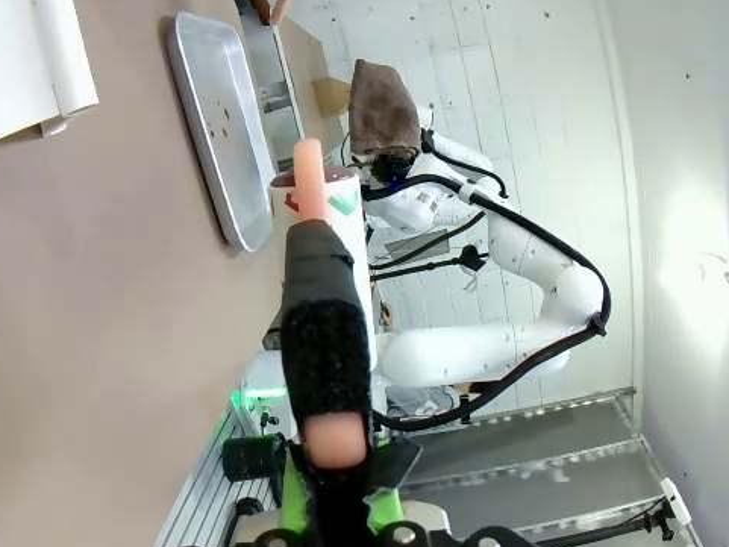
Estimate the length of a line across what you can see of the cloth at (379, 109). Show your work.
Real span ≈ 10.7 cm
Edges: (350, 106), (415, 113)
Span in pixels = √((415 - 350)² + (113 - 106)²) = 65 px
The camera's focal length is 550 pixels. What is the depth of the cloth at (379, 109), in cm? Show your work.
Distance = focal length · real span / span in pixels = 550 · 10.7 / 65 = 90.5 cm
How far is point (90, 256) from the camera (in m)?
0.427
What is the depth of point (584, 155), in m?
3.481
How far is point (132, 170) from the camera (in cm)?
51.3
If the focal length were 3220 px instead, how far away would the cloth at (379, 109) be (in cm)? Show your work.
Distance = focal length · real span / span in pixels = 3220 · 10.7 / 65 = 530.1 cm
